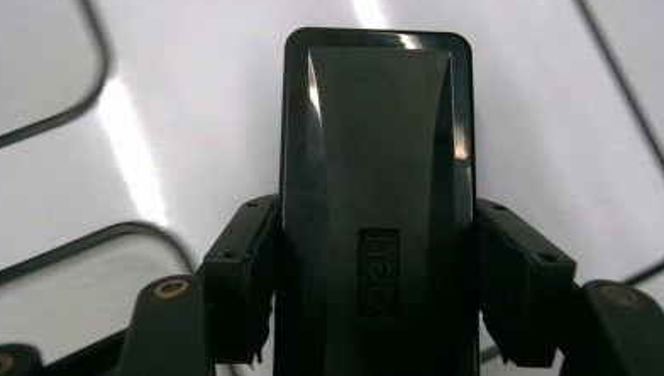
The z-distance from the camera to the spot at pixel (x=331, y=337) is 7.2 cm.
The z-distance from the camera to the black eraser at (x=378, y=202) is 7.7 cm.
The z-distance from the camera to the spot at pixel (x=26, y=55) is 12.0 cm.
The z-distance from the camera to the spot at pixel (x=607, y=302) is 5.9 cm.
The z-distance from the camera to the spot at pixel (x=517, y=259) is 6.6 cm.
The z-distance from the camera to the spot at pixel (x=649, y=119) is 13.5 cm.
